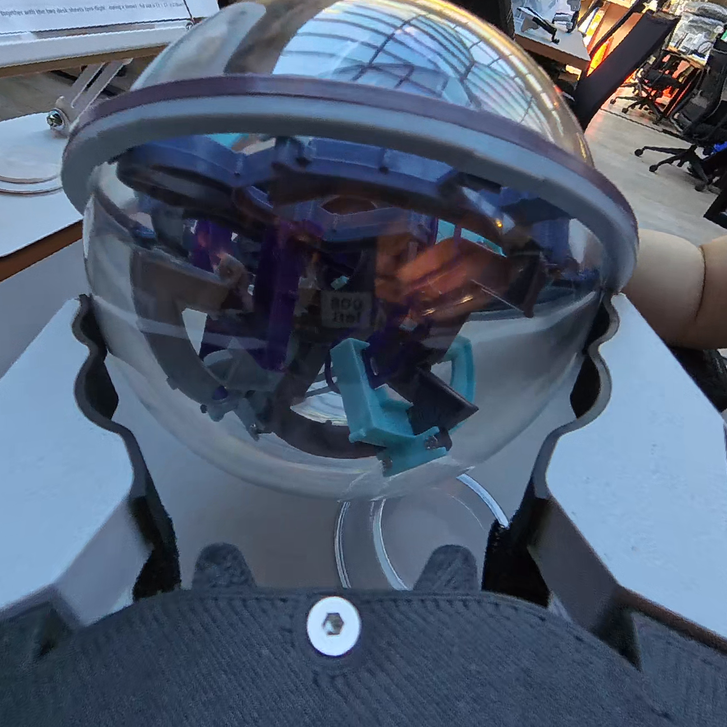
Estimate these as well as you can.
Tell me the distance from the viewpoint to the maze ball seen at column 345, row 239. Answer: 0.089 m
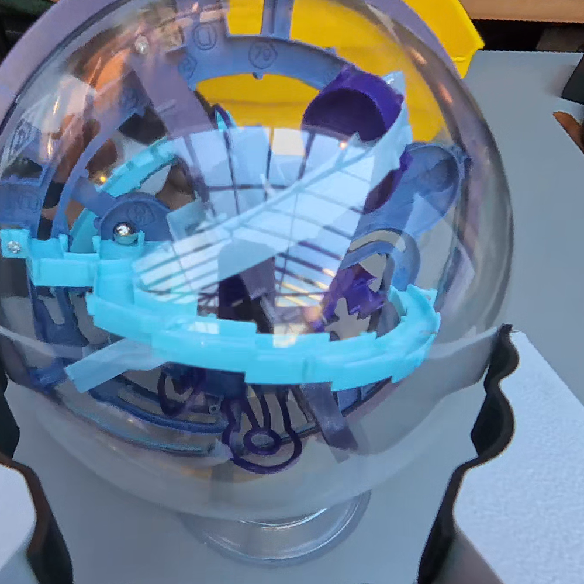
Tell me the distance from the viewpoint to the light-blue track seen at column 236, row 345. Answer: 0.093 m
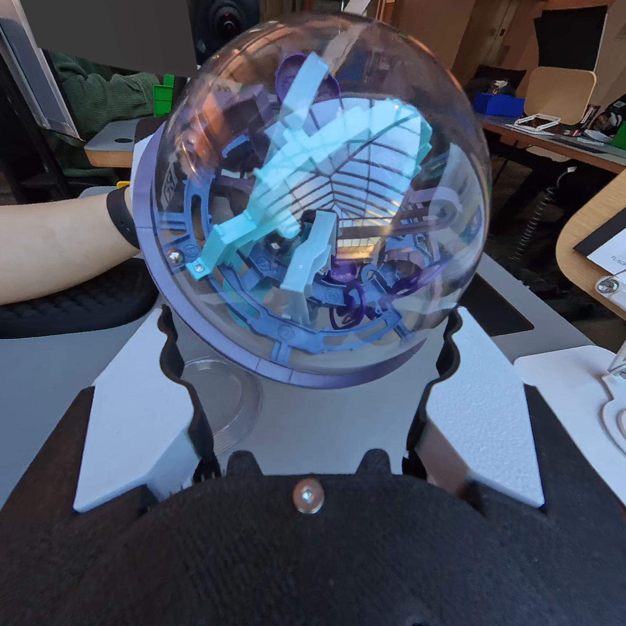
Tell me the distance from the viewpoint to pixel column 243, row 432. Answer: 0.244 m
